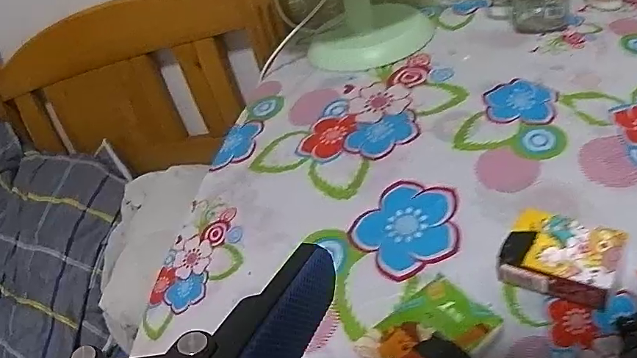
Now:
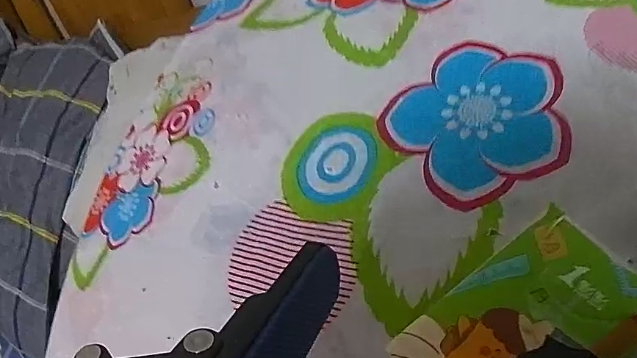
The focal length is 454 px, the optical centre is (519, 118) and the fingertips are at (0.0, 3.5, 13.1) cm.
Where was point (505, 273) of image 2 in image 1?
[411, 305]
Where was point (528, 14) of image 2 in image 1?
[441, 158]
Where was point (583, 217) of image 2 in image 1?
[463, 279]
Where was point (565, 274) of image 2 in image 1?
[441, 305]
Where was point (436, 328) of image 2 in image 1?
[377, 332]
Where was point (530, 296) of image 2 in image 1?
[423, 315]
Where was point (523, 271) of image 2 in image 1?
[420, 304]
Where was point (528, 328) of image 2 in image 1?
[422, 330]
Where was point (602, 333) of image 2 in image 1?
[459, 333]
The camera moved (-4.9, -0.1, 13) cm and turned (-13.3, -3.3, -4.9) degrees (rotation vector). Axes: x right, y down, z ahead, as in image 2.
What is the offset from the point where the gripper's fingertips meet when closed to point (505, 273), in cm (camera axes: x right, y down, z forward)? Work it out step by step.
Match in image 1: (411, 305)
Lens distortion: too large to triangulate
Depth by eye: about 12.3 cm
Right of the camera: about -0.4 cm
Down from the camera: about 4.4 cm
Offset = (right, down, depth) - fingertips = (-0.4, 4.4, 12.3) - (0.0, 3.5, 13.1) = (-0.4, 0.9, -0.8) cm
Is that point where the fingertips would close? yes
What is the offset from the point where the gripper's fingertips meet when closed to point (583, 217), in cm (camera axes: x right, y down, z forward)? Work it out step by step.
Match in image 1: (463, 279)
Lens distortion: too large to triangulate
Depth by eye: about 16.5 cm
Right of the camera = (x - centre x) * depth / focal length = (583 - 519) * 16.5 / 454 = 2.3 cm
Down from the camera = (y - centre y) * depth / focal length = (217 - 118) * 16.5 / 454 = 3.6 cm
Offset = (right, down, depth) - fingertips = (2.3, 3.6, 16.5) - (0.0, 3.5, 13.1) = (2.3, 0.1, 3.4) cm
Is that point where the fingertips would close? no
